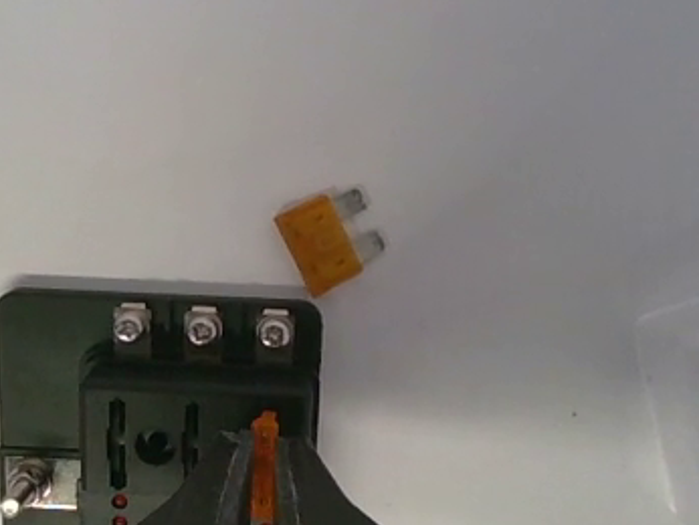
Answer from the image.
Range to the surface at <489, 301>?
approx. 17.3 cm
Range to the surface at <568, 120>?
approx. 17.0 cm
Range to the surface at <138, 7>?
approx. 16.3 cm
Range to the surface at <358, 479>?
approx. 17.6 cm
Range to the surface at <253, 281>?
approx. 17.0 cm
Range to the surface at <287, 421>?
approx. 15.2 cm
